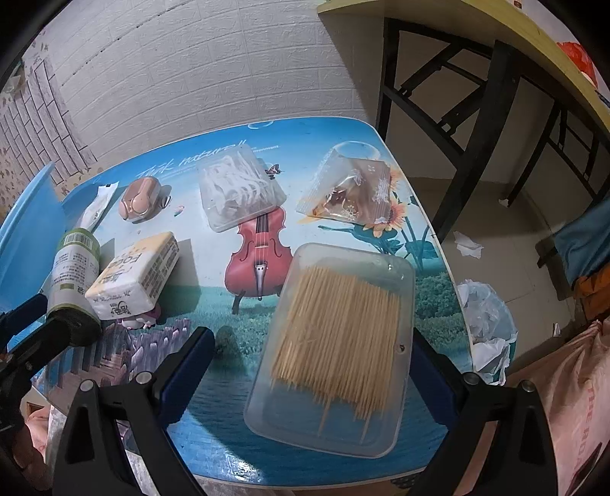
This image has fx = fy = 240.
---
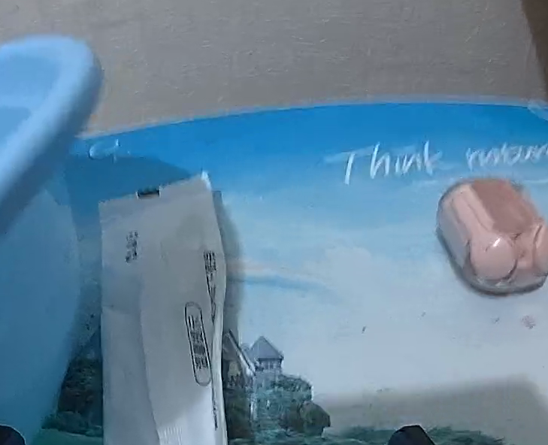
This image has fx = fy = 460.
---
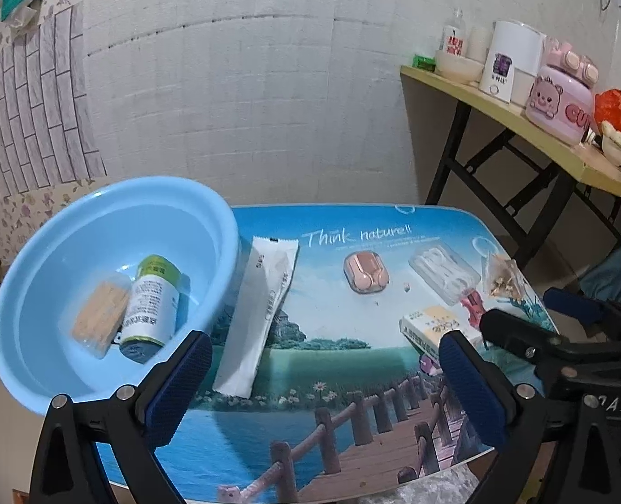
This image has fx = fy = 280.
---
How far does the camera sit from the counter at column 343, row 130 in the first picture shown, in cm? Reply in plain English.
25 cm.
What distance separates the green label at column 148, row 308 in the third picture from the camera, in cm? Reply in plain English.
Close to 20 cm.
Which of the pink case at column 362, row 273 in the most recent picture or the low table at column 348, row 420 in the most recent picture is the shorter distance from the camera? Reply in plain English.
The low table sits closer.
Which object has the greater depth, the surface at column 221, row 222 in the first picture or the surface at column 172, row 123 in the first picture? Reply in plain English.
The surface at column 172, row 123 in the first picture sits farther back.
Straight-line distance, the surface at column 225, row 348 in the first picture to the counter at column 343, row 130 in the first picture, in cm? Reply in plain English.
It's about 26 cm.
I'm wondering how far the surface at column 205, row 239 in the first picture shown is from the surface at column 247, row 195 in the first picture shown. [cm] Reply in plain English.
The distance is about 5 cm.
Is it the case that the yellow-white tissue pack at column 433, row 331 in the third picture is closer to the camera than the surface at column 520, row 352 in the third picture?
No
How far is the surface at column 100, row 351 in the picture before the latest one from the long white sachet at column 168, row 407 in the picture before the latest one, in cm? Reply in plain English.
5 cm
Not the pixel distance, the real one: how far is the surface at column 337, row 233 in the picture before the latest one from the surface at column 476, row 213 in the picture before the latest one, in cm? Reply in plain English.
I get 6 cm.
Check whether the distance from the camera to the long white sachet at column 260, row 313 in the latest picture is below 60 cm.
Yes
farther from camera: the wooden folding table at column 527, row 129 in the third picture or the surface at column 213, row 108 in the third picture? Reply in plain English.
That's the surface at column 213, row 108 in the third picture.
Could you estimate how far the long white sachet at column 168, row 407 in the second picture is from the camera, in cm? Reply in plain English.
12 cm.
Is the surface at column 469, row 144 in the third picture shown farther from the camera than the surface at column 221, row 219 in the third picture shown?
Yes
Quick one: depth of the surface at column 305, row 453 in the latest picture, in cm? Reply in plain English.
Estimated at 17 cm.
